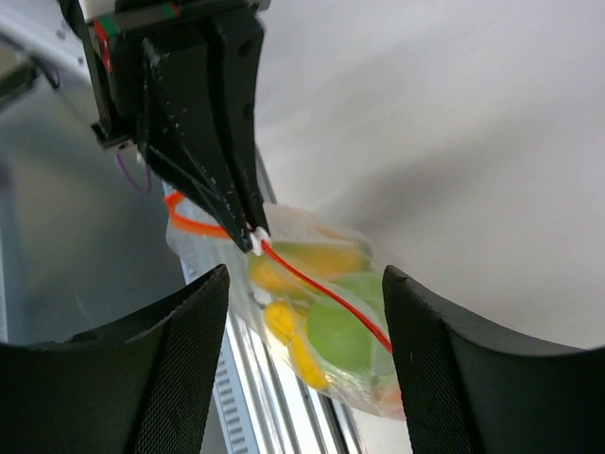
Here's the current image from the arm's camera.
### How far is point (17, 78) from point (357, 187)? I need it in cm. Tell me briefly.
Roughly 63.2cm in a straight line.

### What's farther from the viewpoint: point (350, 31) or point (164, 167)? Tell me briefly.
Point (350, 31) is the farther one.

### From the camera's point of view, which is nearer: point (17, 78) or point (455, 256)? Tell me briefly.
The closer one is point (455, 256).

### Not the pixel distance, the real one: how far is point (164, 167) from point (455, 256)? I need it in cm. Tell me briefly.
About 29.8cm, straight-line.

